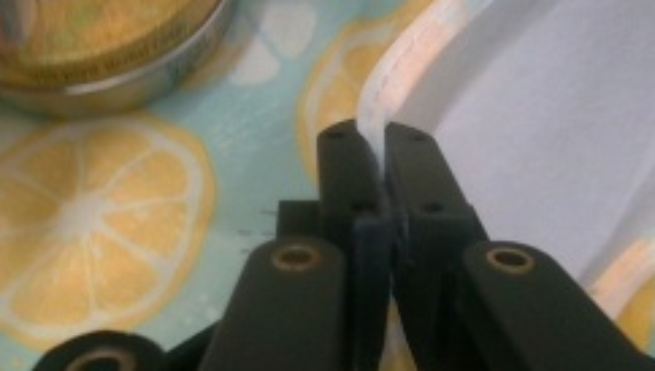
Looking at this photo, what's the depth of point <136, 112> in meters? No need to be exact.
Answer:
In camera coordinates, point <136, 112> has a depth of 0.13 m.
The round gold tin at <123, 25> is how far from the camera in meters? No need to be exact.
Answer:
In this image, the depth of the round gold tin at <123, 25> is roughly 0.11 m.
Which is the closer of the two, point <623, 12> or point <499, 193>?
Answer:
In the depth comparison of point <623, 12> and point <499, 193>, the closer one is point <499, 193>.
